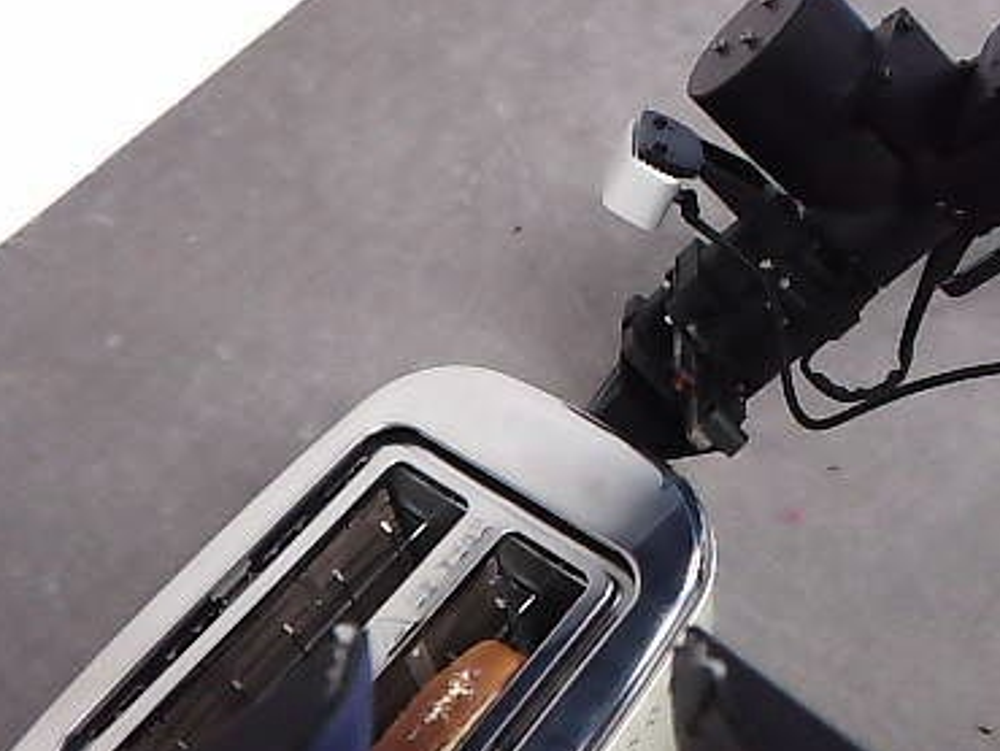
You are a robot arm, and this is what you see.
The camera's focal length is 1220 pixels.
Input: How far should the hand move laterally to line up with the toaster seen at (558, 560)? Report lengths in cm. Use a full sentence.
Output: The sideways correction needed to align the end effector with the toaster seen at (558, 560) is 1.2 cm to the right.
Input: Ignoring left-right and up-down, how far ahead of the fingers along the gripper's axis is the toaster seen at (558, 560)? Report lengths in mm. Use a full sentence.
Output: Counting only the direction the gripper points, the toaster seen at (558, 560) is ahead of the jaw tips by 254 mm.
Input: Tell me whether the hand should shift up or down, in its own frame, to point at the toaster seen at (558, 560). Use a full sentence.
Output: In the end effector's frame, the vertical direction toward the toaster seen at (558, 560) is down.
